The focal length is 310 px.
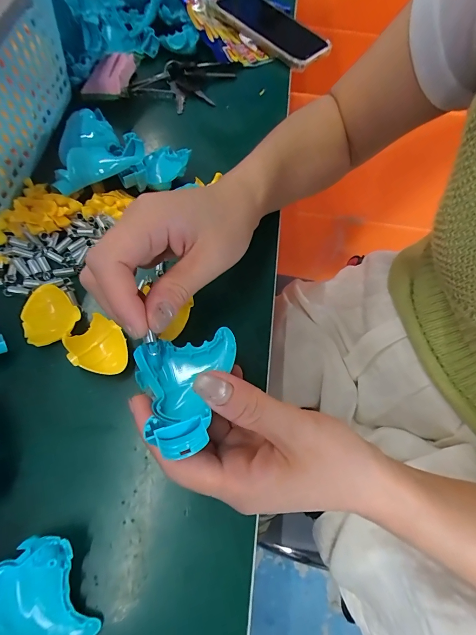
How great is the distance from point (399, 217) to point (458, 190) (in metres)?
0.413

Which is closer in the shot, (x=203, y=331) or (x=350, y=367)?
(x=203, y=331)

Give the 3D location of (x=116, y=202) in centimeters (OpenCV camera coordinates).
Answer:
(-10.7, -10.2, 27.5)

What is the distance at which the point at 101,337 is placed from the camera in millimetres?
230

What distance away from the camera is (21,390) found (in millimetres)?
219

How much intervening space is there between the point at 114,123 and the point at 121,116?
0.036 feet

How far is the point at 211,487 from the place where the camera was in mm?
150

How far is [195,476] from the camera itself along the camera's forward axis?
0.495 ft

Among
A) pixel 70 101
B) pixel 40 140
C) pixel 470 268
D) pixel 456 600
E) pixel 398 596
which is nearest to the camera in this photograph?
pixel 470 268

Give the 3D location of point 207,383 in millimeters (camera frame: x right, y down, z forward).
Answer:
(-15, 31, 148)

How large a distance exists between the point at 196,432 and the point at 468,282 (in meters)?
0.190

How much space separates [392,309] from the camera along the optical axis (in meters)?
0.355

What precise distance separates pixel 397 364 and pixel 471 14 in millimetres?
281

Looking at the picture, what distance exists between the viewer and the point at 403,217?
55.9cm

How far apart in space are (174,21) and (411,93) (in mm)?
323

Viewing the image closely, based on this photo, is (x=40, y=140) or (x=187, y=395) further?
(x=40, y=140)

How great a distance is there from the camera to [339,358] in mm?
391

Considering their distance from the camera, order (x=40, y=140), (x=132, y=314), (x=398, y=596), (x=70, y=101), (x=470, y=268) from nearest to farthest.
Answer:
(x=132, y=314) < (x=470, y=268) < (x=398, y=596) < (x=40, y=140) < (x=70, y=101)

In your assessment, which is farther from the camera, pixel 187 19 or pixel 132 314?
pixel 187 19

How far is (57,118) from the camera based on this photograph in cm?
31.4

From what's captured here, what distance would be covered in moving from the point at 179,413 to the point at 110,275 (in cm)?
8.2

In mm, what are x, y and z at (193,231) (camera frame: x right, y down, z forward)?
(-25, -48, 173)

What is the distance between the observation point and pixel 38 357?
0.225 meters
